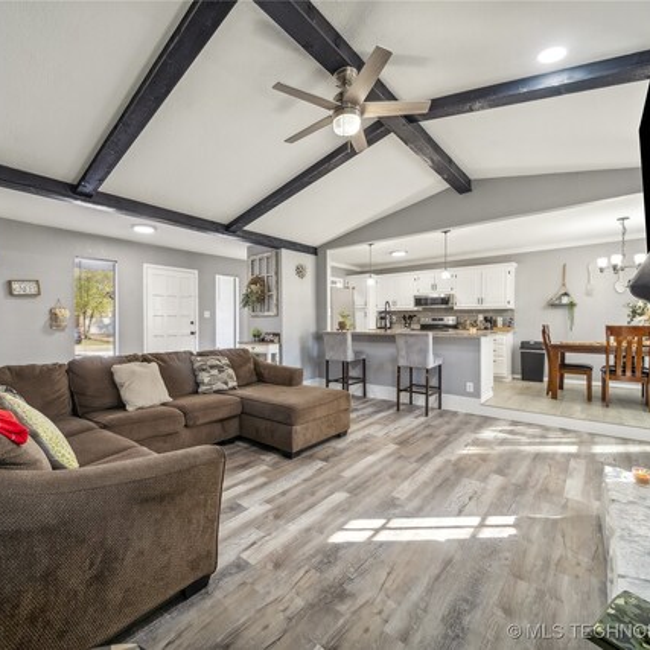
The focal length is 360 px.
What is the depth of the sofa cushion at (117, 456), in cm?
198.5
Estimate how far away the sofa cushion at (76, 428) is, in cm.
250.2
